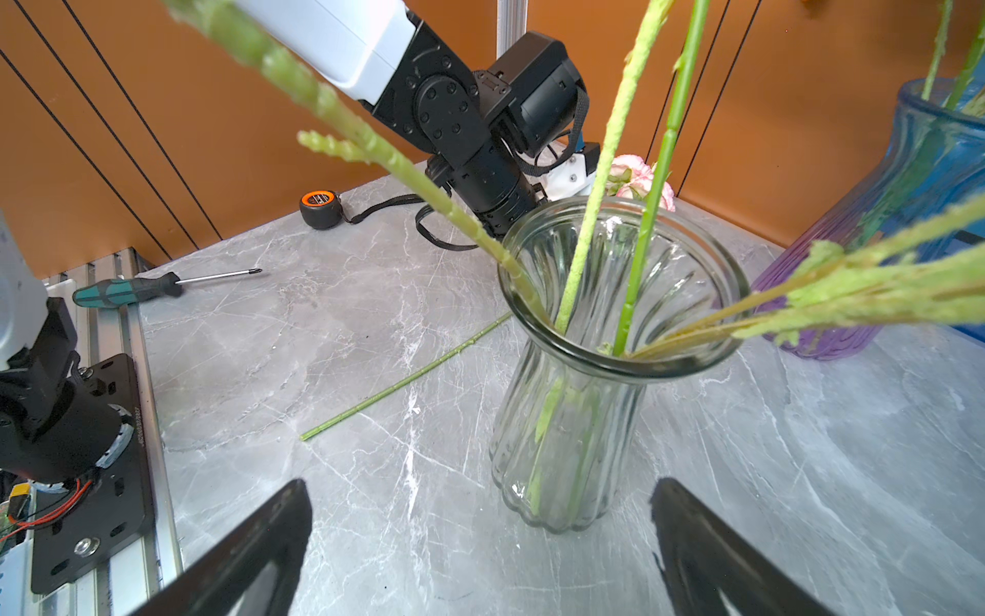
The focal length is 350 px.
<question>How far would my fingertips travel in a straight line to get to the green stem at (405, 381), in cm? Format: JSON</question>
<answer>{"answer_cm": 27.1}</answer>
